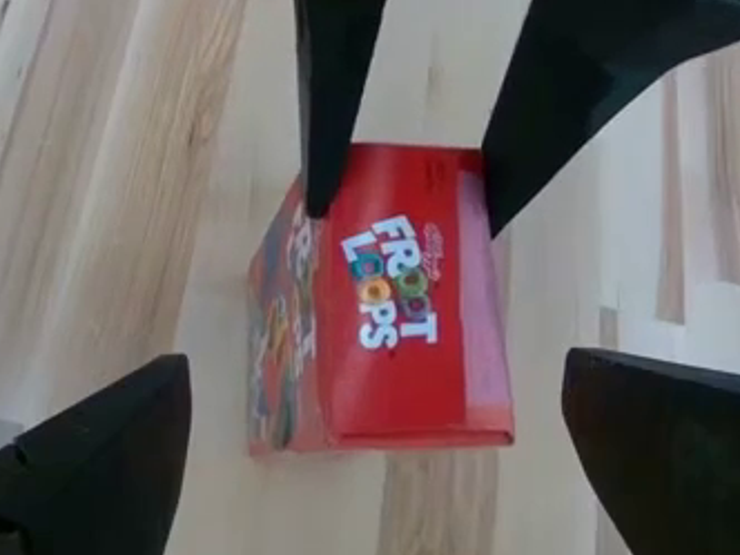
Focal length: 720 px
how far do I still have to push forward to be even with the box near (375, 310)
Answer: around 2.0 inches
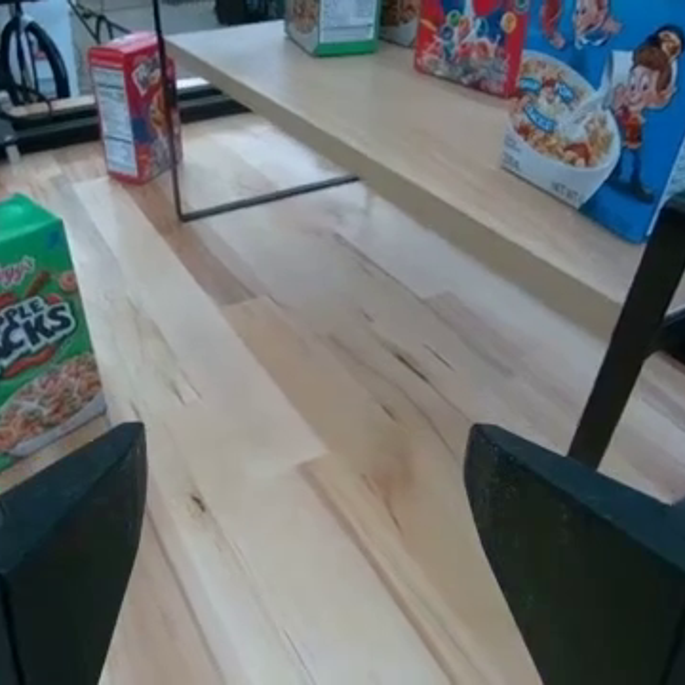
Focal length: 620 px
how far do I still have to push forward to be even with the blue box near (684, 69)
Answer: around 3.4 inches
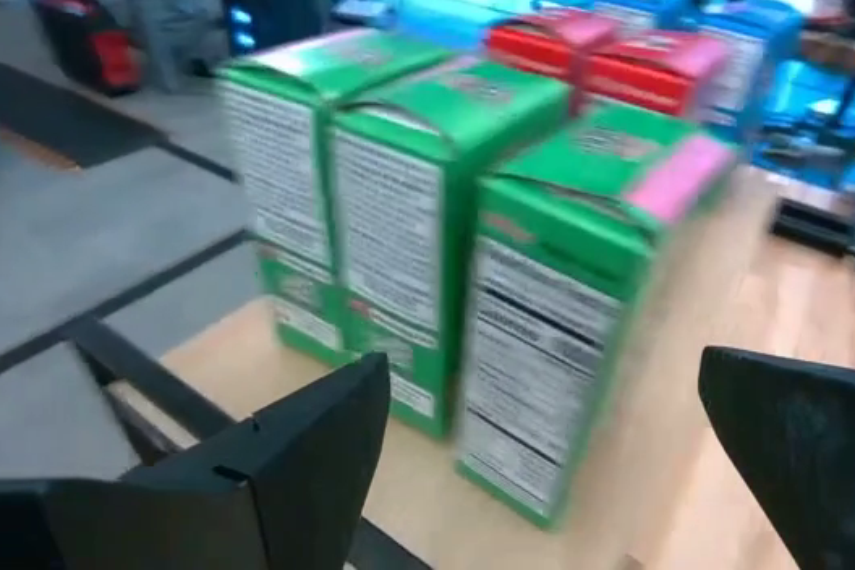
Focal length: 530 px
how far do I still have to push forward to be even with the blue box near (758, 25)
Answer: around 9.1 inches
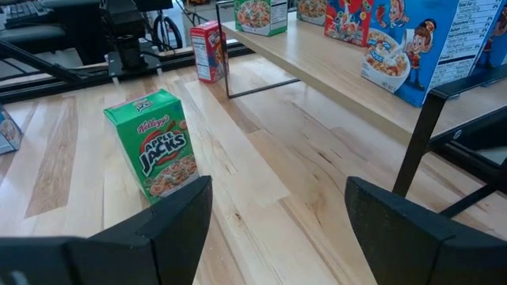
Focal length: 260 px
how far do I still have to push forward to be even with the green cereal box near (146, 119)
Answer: around 6.4 inches
